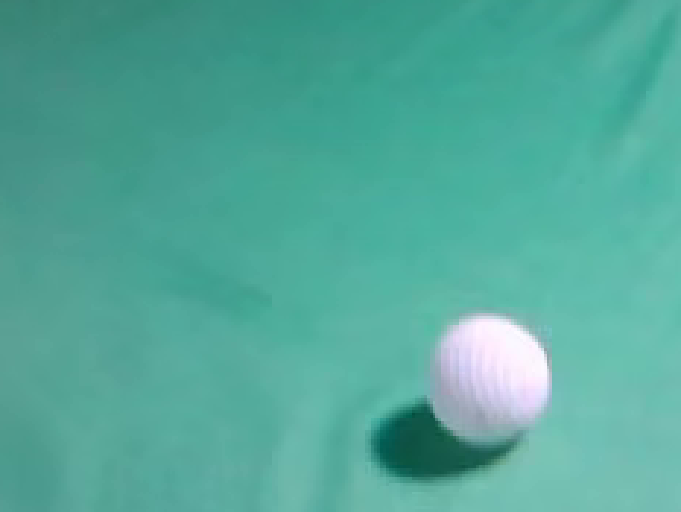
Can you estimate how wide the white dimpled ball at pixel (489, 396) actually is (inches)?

1.5 inches

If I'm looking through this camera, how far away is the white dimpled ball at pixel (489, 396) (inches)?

17.8 inches

